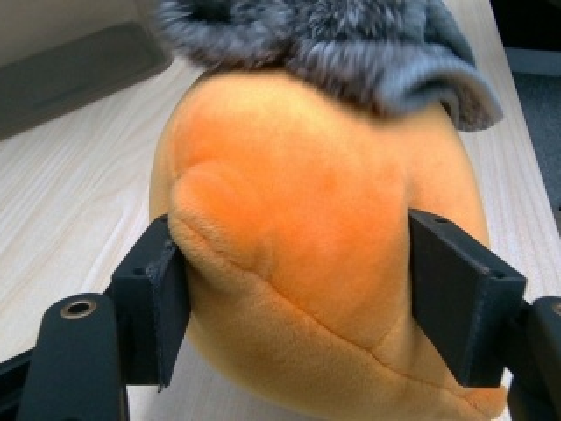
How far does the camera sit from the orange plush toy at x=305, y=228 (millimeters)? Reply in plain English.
The range from the camera to the orange plush toy at x=305, y=228 is 81 millimeters.
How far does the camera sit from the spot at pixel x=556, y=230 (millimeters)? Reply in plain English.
The range from the camera to the spot at pixel x=556, y=230 is 189 millimeters.
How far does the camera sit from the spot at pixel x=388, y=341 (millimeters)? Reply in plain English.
The range from the camera to the spot at pixel x=388, y=341 is 87 millimeters.
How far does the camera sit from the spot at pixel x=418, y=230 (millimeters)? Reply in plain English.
The range from the camera to the spot at pixel x=418, y=230 is 89 millimeters.
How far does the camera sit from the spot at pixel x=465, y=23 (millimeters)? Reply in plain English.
The range from the camera to the spot at pixel x=465, y=23 is 317 millimeters.
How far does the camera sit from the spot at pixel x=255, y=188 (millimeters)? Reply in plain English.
The range from the camera to the spot at pixel x=255, y=188 is 80 millimeters.
